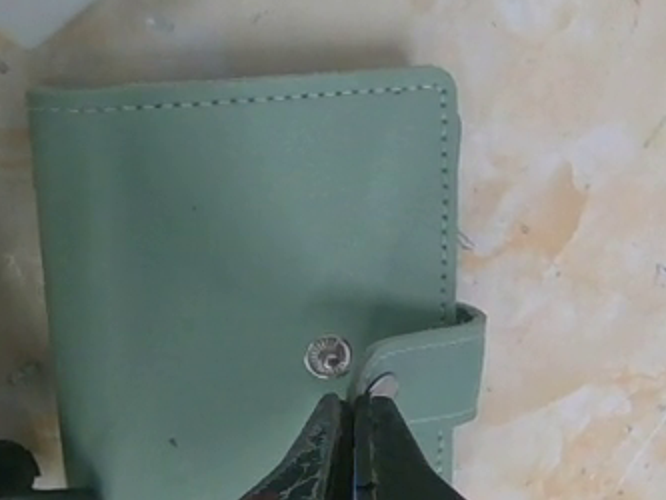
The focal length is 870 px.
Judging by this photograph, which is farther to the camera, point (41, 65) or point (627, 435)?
point (627, 435)

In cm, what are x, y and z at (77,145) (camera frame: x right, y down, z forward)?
(-4.2, -1.7, 14.6)

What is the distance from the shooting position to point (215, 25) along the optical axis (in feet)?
0.523

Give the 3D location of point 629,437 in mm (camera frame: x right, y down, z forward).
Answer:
(74, 47, 209)

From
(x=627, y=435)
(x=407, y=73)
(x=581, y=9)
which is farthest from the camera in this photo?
(x=627, y=435)

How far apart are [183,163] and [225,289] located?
23 mm

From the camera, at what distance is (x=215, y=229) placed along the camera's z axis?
5.96 inches

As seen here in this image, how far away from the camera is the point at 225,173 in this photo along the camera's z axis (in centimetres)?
15.0

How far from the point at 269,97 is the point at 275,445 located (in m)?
0.065

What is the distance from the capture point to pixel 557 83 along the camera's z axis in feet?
0.582

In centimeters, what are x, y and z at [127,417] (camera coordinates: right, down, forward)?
(-3.7, 3.0, 15.8)

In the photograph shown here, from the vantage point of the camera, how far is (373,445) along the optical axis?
114 millimetres

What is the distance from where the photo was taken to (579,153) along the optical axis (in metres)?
0.183

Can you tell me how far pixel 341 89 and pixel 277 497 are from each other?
0.078 metres

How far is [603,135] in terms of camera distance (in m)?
0.183

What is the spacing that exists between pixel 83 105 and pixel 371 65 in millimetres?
55

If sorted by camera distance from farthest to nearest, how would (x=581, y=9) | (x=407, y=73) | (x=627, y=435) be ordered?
(x=627, y=435) > (x=581, y=9) > (x=407, y=73)

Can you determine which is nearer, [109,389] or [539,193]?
[109,389]

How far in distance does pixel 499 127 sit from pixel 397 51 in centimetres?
2.7

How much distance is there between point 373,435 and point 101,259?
0.060m

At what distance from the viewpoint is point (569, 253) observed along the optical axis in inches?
7.47

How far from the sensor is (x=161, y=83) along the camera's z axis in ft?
0.526
